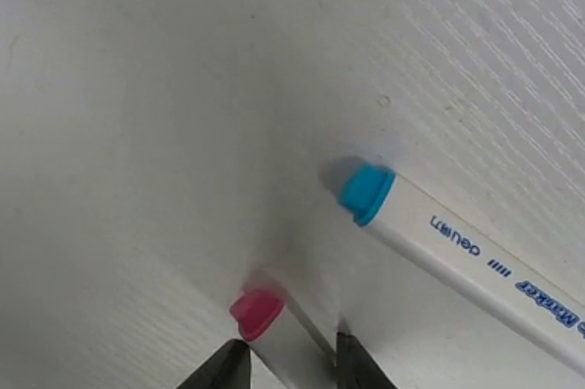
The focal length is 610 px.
Question: Where along the depth axis is the blue cap at [364, 192], counting from the camera?
A) 15 inches
B) 8 inches
C) 5 inches
D) 26 inches
Answer: C) 5 inches

Question: depth of the pink cap at [258, 307]
A) 3 inches
B) 12 inches
C) 6 inches
Answer: C) 6 inches

Question: narrower than 1 inch, the pink cap at [258, 307]?
A) No
B) Yes
Answer: B) Yes

